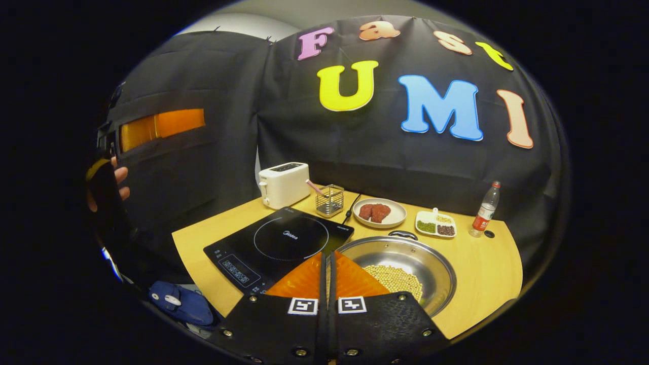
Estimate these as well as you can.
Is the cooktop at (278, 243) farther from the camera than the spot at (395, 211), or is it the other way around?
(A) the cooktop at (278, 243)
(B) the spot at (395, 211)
B
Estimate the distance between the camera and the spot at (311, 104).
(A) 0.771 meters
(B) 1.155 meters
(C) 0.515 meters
A
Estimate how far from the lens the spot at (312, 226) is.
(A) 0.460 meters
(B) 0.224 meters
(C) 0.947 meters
A
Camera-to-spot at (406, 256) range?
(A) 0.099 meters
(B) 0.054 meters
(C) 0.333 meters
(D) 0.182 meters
C
